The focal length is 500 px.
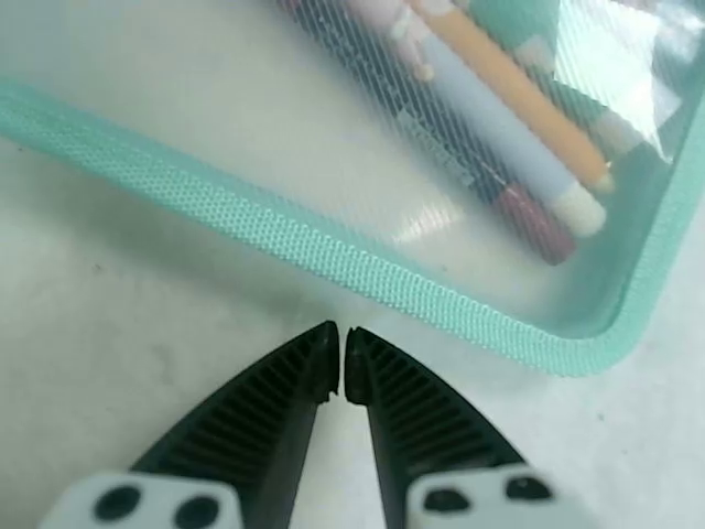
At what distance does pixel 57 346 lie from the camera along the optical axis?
0.151 meters

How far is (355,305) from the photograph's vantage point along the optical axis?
157 mm

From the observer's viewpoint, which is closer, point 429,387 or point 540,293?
point 429,387

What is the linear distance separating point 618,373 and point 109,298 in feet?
0.551

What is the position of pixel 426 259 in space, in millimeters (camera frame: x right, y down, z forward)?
(26, 1, 162)

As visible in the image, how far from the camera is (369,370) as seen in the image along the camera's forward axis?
4.43 inches

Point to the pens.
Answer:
(518, 132)

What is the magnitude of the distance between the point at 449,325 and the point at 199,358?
0.251ft

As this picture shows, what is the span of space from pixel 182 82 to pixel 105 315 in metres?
0.076

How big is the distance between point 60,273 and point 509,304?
0.141 meters

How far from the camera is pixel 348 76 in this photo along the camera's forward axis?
0.161m

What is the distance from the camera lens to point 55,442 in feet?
0.488

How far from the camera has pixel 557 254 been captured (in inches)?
6.53

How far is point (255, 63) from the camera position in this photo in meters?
0.159

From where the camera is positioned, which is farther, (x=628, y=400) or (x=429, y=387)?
(x=628, y=400)

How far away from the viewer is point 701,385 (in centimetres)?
17.4

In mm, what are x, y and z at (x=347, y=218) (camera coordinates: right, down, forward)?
(0, -12, 157)
